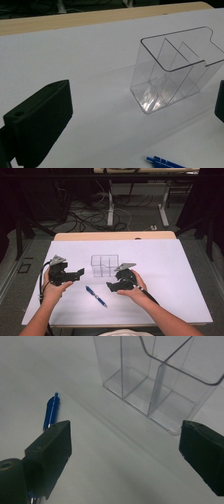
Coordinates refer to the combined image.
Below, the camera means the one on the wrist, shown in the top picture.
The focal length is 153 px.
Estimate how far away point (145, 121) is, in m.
0.23
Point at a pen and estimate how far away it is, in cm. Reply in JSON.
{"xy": [164, 161], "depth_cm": 19.6}
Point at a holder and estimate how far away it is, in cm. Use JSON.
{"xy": [174, 76], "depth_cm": 17.7}
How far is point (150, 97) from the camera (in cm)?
21.1
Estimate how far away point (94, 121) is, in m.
0.22
